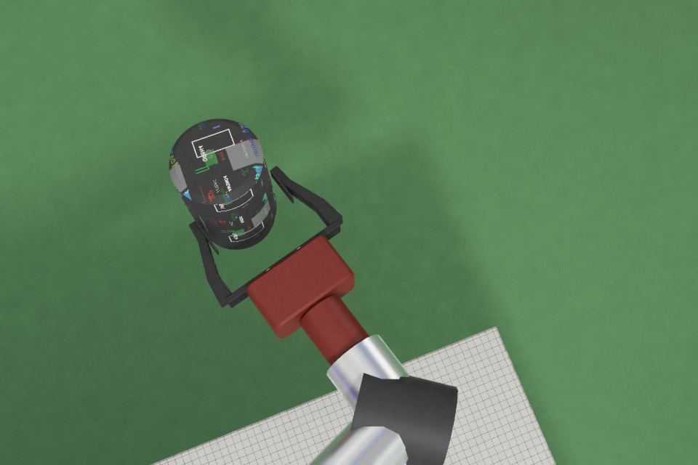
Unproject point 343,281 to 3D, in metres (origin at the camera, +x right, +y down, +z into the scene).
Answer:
(-0.005, 0.044, 0.758)

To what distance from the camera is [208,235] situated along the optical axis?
83.3 cm

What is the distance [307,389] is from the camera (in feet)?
5.163

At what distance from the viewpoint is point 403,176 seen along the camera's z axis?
5.456 feet

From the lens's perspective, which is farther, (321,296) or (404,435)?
(321,296)

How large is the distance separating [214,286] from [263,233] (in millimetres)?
97

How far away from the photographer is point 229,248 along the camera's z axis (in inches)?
33.93

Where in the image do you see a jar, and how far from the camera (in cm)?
(225, 182), 74.3 cm

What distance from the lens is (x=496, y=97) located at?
1698 millimetres

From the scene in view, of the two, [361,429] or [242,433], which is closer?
[361,429]

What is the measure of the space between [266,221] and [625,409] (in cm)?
99.5

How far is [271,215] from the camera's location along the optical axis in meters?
0.840

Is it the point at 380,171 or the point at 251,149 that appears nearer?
the point at 251,149

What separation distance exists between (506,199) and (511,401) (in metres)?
0.771

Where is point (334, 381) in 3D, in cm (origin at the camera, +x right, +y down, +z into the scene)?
(-1.3, 12.9, 74.3)

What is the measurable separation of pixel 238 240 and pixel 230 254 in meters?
0.810

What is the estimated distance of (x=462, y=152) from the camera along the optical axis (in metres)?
1.674

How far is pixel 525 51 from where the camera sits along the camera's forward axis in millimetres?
1720
